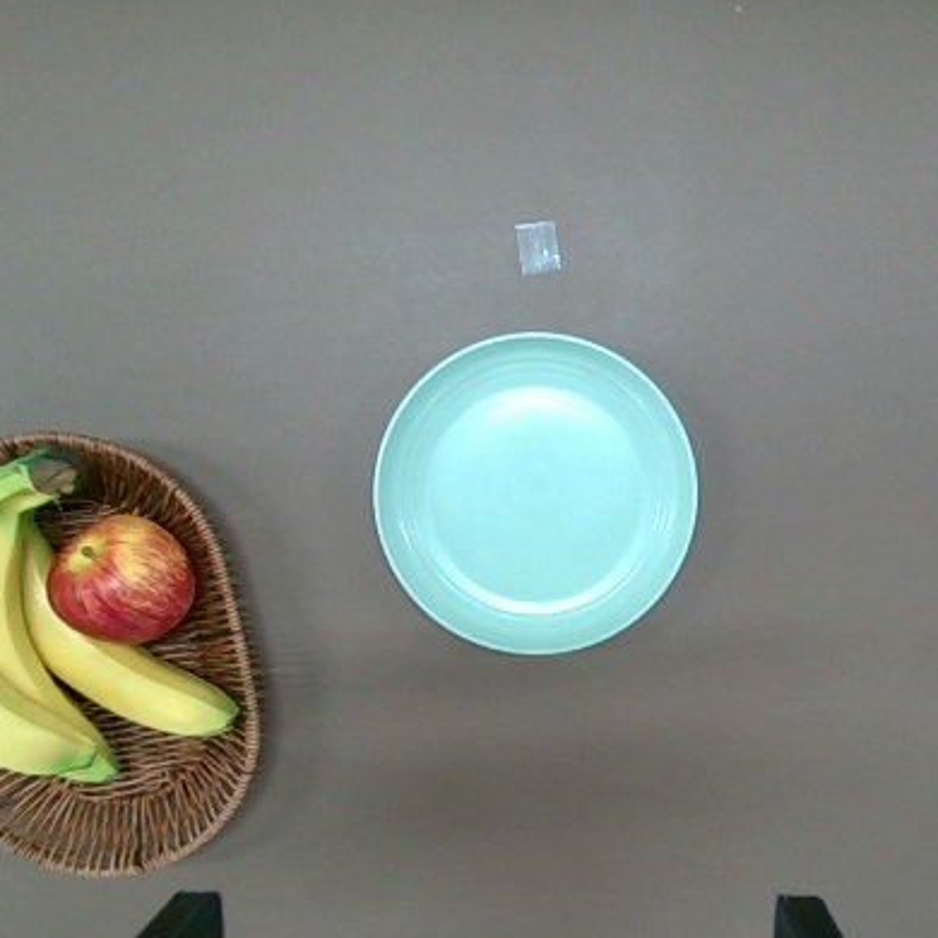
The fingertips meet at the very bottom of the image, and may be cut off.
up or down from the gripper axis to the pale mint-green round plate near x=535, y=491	up
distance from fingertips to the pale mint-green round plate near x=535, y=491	0.439 meters
